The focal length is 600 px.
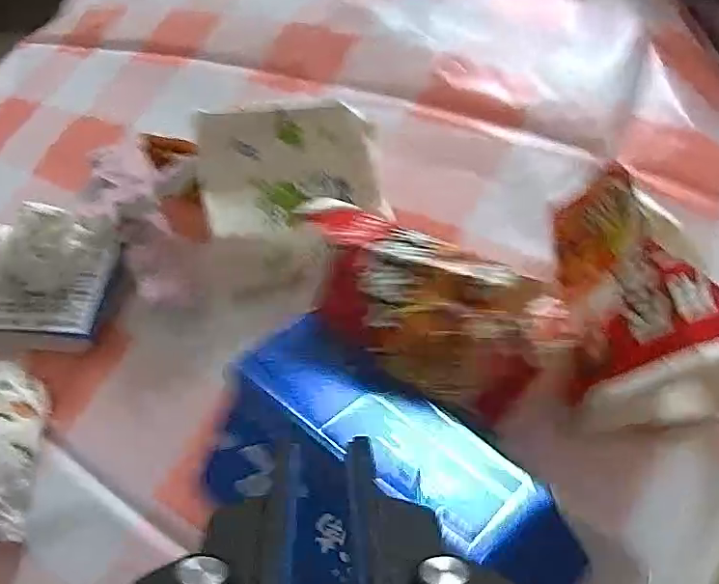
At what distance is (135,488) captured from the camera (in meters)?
0.233

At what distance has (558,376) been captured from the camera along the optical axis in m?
0.224

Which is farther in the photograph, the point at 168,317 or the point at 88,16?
the point at 88,16

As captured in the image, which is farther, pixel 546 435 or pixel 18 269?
pixel 18 269

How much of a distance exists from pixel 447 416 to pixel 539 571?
57mm

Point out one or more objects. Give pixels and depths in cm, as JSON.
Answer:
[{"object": "table", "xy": [514, 37], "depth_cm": 33.6}]

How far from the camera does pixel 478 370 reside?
18.9cm

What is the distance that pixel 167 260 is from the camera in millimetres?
287

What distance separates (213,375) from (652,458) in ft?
0.613

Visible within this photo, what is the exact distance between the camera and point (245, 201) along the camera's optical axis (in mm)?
262

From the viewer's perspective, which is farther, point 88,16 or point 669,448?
point 88,16

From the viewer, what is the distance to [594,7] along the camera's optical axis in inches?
13.73

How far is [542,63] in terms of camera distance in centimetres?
32.0

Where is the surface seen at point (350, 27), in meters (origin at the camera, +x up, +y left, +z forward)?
(0.172, 0.004, 0.360)

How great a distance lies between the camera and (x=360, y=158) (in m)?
0.259

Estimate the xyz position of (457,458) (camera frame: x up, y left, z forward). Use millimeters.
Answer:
(-49, -30, 171)

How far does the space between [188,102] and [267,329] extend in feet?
0.601

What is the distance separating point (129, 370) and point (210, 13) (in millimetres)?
283
